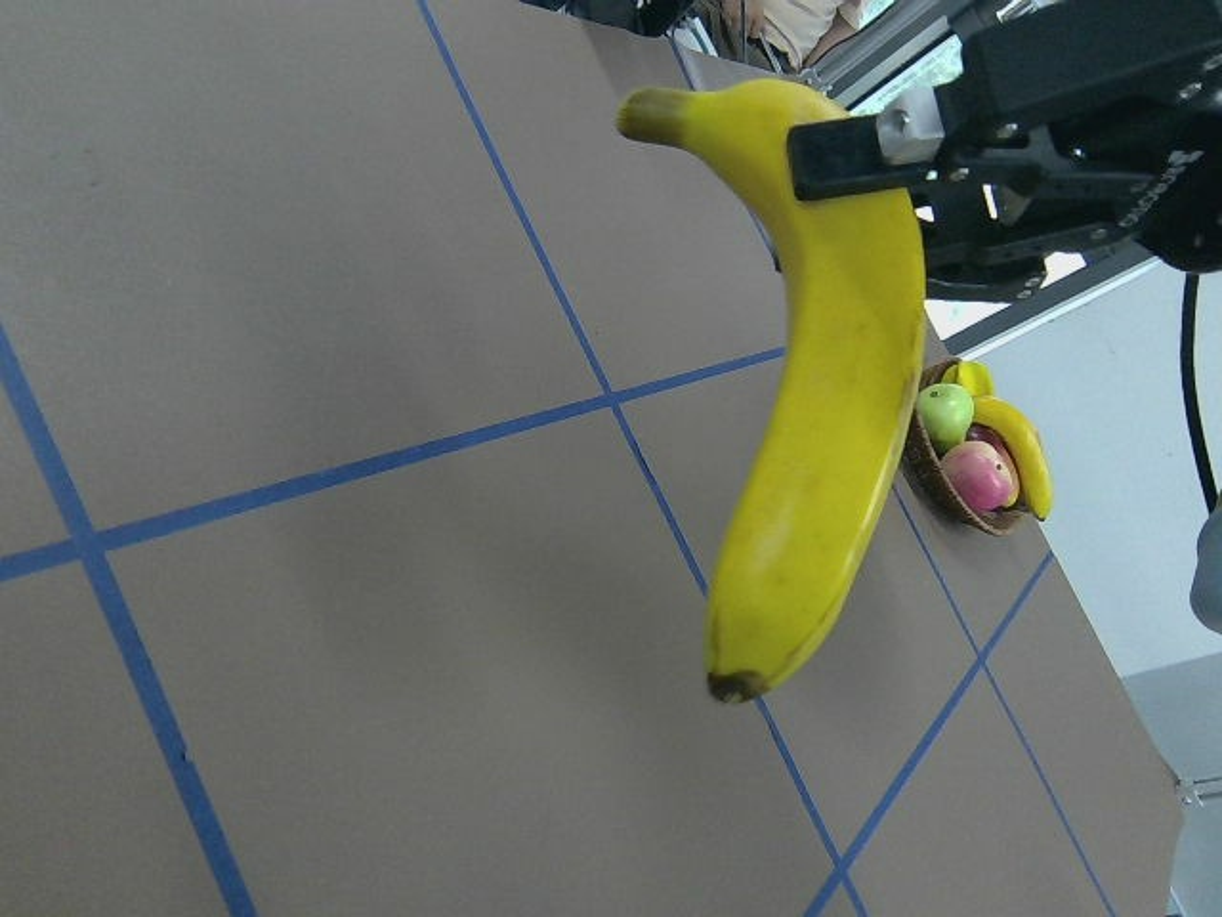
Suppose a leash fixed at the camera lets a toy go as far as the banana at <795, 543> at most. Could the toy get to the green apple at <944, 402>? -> No.
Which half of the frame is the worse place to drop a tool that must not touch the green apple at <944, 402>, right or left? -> Right.
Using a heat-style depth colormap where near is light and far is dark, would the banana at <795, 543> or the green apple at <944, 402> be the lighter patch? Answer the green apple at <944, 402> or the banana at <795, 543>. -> The banana.
